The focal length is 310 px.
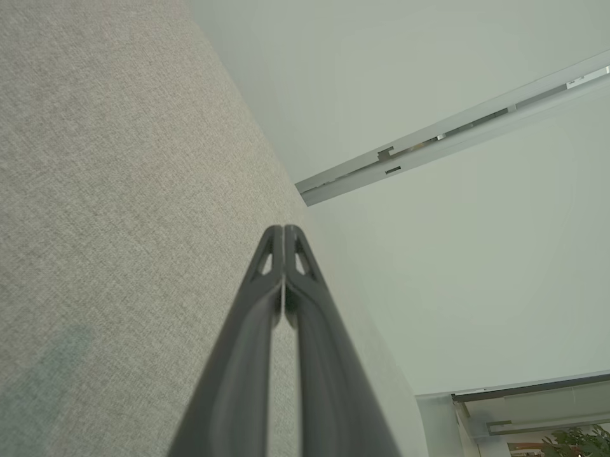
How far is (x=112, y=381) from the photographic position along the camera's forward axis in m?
0.141

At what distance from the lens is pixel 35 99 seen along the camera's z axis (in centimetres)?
14.3

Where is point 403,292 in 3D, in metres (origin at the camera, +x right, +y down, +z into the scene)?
(0.281, 0.183, 0.913)

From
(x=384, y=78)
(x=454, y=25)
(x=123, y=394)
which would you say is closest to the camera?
(x=123, y=394)

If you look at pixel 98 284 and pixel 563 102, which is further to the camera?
pixel 563 102

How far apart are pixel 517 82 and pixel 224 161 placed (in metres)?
0.581

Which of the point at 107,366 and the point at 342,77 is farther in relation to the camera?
the point at 342,77

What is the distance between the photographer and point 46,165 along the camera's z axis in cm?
13.9

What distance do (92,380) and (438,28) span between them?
674mm

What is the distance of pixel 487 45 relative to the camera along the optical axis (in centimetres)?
54.3

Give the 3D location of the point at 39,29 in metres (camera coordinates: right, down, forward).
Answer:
(-0.156, -0.118, 0.155)

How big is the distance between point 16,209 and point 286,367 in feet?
0.744

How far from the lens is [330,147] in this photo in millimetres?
699

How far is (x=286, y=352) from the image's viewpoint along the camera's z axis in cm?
27.9

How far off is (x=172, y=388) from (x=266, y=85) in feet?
2.000

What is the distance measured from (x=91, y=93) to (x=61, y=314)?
0.135 meters

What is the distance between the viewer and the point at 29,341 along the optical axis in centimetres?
11.6

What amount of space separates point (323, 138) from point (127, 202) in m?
0.565

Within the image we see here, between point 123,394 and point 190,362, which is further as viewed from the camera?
point 190,362

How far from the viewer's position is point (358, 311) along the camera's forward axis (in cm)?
49.3

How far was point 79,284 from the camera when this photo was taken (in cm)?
13.9

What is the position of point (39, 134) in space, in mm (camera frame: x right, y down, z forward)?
(-135, -48, 140)

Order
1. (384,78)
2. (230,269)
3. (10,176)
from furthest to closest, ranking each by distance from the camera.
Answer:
(384,78) > (230,269) > (10,176)
